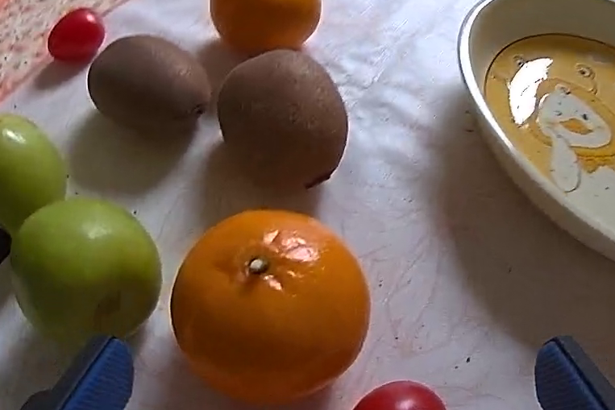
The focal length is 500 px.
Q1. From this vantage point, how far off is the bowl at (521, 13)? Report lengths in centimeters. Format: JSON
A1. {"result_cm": 25.6}

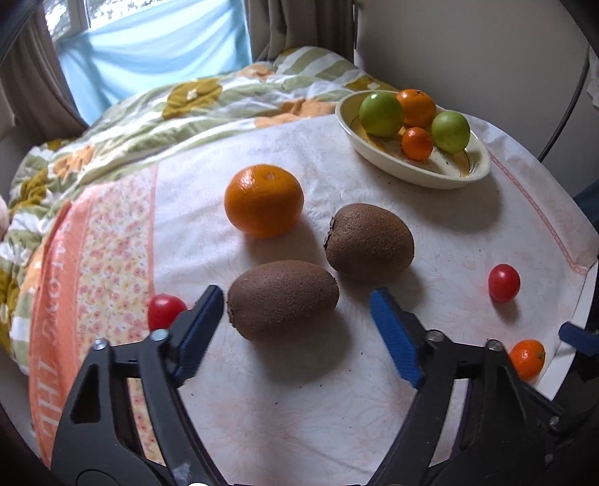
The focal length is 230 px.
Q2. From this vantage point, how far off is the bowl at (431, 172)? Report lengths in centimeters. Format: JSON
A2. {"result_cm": 16.8}

